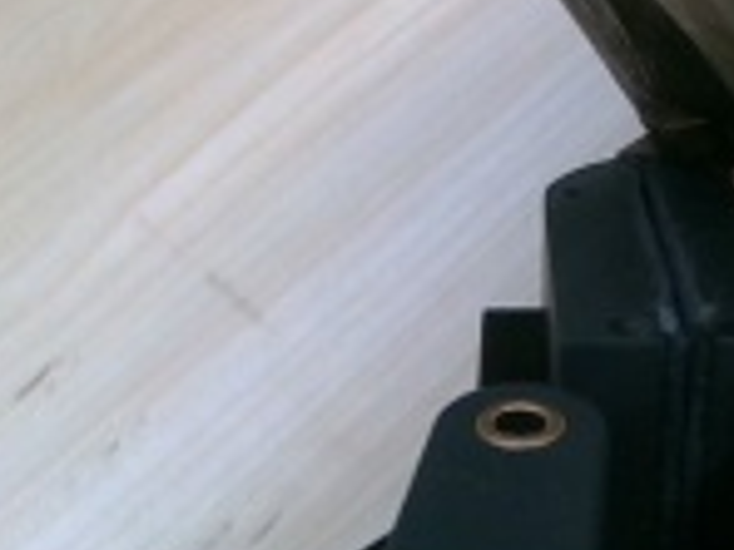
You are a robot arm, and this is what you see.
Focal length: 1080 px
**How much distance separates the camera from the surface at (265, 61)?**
0.301 meters

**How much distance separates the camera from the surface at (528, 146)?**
0.276 meters

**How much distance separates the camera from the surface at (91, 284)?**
0.273 meters

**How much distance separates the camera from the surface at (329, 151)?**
0.283 meters

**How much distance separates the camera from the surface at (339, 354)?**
0.255 meters

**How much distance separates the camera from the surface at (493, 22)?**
0.297 meters

